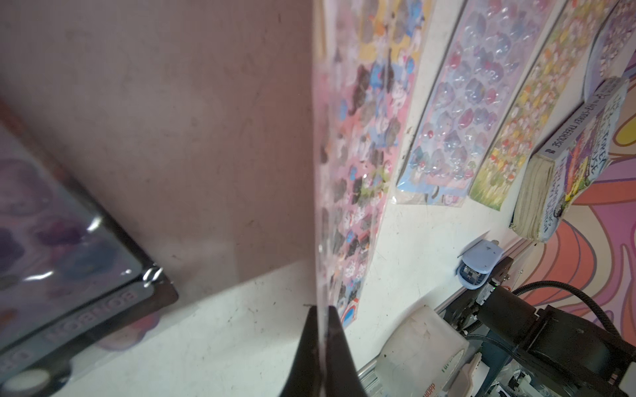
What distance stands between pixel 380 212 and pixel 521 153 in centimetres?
20.7

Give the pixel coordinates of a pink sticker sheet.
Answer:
(365, 137)

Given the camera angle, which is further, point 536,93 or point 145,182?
point 536,93

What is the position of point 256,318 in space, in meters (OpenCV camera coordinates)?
(-0.032, 0.059, 0.113)

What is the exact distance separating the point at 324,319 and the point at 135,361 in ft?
0.246

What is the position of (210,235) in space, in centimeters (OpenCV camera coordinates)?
(-4.0, 1.4, 8.3)

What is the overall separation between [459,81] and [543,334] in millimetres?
337

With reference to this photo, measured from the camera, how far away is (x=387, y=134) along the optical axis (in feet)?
0.365

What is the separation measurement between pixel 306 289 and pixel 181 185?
8.5cm

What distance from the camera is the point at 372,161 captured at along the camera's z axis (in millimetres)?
112

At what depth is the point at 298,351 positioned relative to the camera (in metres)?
0.069

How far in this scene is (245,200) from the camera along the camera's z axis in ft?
0.279

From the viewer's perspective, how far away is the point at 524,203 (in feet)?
0.946

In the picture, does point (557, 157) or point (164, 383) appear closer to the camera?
point (164, 383)

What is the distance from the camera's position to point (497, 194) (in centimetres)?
23.5

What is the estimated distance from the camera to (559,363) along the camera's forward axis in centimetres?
25.6

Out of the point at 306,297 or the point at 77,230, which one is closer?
the point at 77,230

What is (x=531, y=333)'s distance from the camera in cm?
28.5
